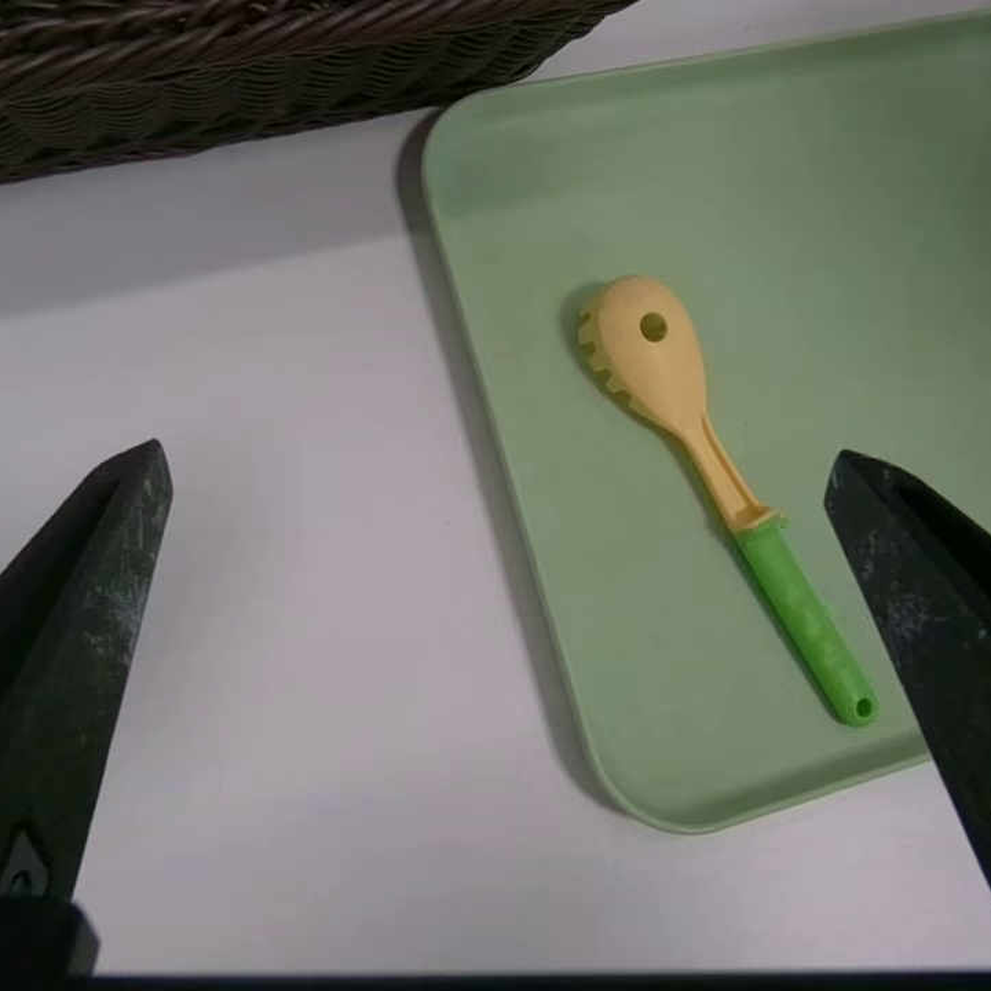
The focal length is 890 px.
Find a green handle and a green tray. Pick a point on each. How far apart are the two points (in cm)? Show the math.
Green handle: pixel (774, 566), depth ≈ 30.0 cm
Green tray: pixel (816, 176), depth ≈ 34.5 cm
Offset in the image plane ≈ 15.3 cm
Depth offset = 34.5 - 30.0 = 4.5 cm
Straight-line distance = √(offset in the image plane² + depth offset²) = √(15.3² + 4.5²) = 15.9 cm
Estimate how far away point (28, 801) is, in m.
0.078
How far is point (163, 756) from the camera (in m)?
0.277
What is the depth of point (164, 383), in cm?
30.2
